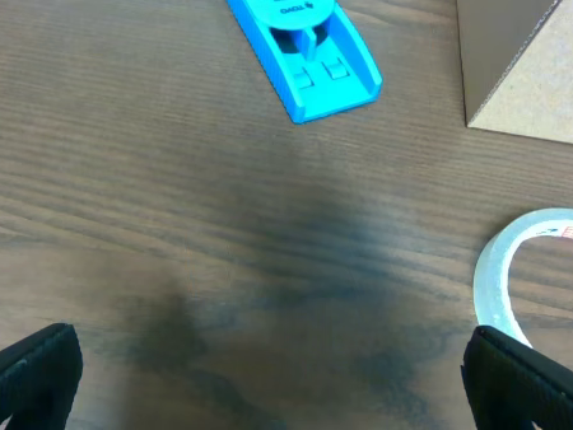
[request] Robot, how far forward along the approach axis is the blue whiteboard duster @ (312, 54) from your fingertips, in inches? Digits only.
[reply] 7.0
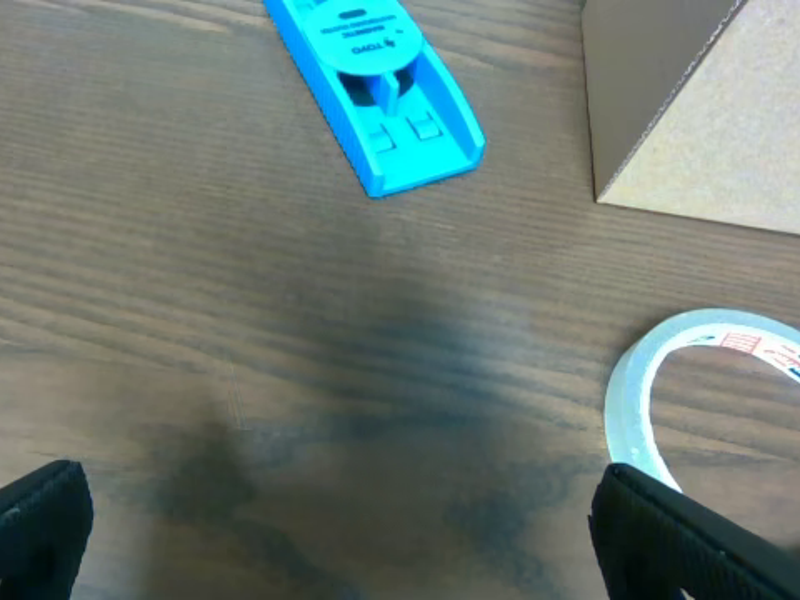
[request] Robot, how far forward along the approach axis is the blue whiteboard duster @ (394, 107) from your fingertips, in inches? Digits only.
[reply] 7.0
